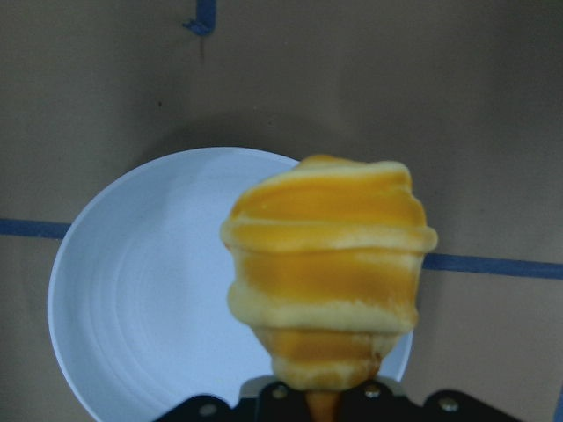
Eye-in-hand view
1. Can you tell how far the spot at pixel (113,379) is from the camera? (in cm) Return JSON.
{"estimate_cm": 24.9}
2. Could you check if the spot at pixel (164,272) is closer to the camera than 20 centimeters? Return JSON.
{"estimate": false}
3. Find the distance between the spot at pixel (539,204) and the camera. (in cm) Return JSON.
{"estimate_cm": 23.6}
